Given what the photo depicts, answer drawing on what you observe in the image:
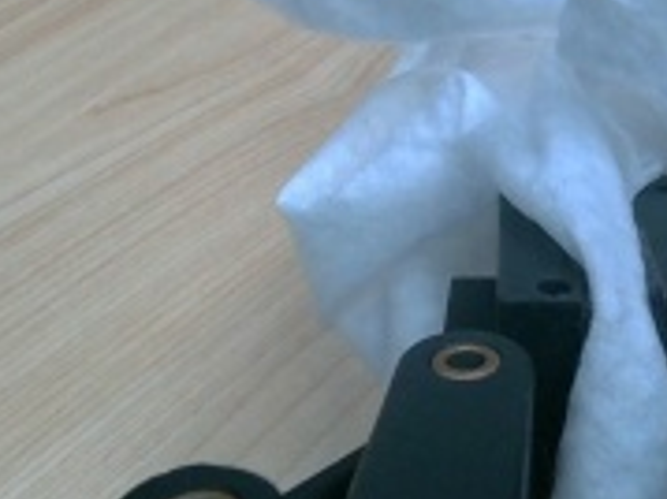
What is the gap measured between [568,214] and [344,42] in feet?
0.54

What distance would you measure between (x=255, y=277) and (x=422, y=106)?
9.4 cm

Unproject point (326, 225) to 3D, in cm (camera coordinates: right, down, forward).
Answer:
(-0.1, -0.4, 12.2)

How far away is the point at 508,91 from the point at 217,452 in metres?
0.10

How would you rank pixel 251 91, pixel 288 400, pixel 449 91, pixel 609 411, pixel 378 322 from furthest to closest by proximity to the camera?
pixel 251 91, pixel 288 400, pixel 378 322, pixel 449 91, pixel 609 411

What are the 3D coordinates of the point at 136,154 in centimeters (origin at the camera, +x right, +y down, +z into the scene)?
(-4.9, -2.5, 22.5)

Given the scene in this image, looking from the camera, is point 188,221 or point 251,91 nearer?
point 188,221

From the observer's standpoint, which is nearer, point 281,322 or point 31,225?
point 281,322

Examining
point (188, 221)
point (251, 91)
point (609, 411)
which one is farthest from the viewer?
point (251, 91)

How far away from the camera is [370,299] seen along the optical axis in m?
0.13

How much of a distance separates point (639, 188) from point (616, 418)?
3.3 cm

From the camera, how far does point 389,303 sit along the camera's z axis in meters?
0.12

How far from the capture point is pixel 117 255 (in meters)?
0.20

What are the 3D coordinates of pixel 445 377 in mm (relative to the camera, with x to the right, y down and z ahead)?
(10, 11, 70)

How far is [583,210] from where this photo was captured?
0.09 m

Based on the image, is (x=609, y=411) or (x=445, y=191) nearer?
(x=609, y=411)

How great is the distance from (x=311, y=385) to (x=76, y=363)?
0.05 metres

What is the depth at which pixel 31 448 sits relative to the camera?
0.589 ft

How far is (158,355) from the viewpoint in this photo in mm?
187

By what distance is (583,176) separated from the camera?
0.09 m

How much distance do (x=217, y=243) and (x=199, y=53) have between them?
7.1 centimetres

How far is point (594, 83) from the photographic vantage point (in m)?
0.09

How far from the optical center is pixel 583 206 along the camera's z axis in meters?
0.09
